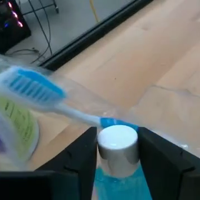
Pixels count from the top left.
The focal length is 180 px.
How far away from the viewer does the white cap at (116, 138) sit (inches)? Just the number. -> 3.8
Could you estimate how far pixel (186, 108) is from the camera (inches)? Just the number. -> 8.9
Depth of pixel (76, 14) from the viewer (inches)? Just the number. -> 95.9
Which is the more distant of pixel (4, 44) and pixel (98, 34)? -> pixel (4, 44)
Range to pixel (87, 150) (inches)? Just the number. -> 2.9
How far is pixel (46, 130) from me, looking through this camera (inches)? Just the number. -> 9.7
